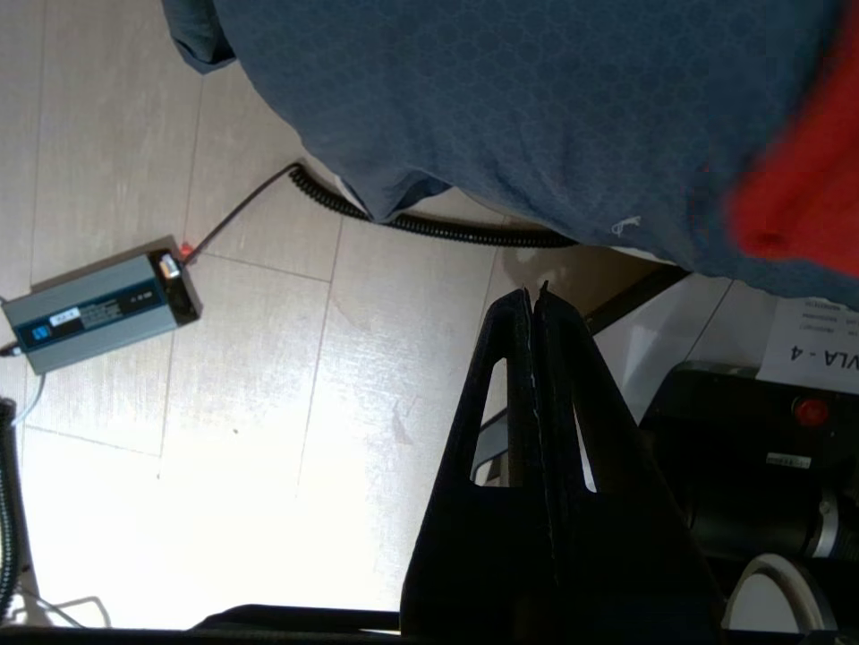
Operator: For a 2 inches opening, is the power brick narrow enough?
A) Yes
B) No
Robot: B
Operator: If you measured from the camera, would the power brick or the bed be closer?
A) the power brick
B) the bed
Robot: B
